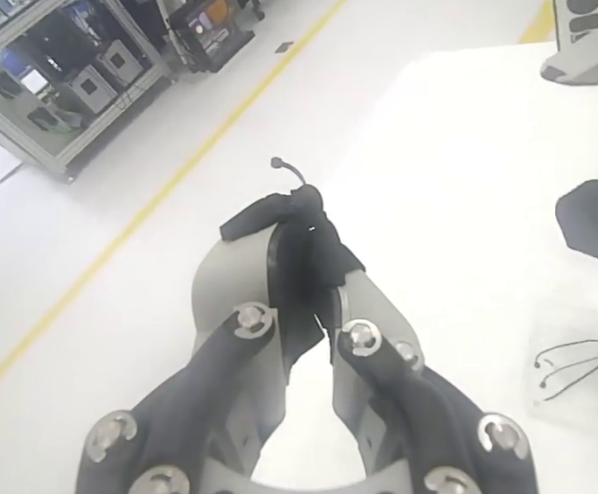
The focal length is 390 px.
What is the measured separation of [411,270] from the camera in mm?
491

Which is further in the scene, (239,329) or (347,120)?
(347,120)

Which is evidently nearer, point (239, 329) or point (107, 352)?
point (239, 329)

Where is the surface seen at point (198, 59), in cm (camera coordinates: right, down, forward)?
(-77.5, -146.3, 299.2)

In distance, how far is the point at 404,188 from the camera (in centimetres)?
57.6

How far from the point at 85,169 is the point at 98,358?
1.86 m

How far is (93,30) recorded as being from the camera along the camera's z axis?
116.31 inches

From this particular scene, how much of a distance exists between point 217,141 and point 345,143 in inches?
36.93

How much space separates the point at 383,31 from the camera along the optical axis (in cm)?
226.1

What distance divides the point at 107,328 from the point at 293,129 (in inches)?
52.54

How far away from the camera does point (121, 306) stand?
1.84 metres

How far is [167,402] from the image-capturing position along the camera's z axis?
0.08 m

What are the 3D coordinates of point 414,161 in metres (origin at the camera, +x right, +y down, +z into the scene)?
(0.183, -0.136, 0.600)

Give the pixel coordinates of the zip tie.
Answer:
(285, 165)

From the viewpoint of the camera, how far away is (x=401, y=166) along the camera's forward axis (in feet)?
1.98

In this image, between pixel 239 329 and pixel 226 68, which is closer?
pixel 239 329

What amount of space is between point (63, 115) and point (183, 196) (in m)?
1.49

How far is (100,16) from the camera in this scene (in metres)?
2.90
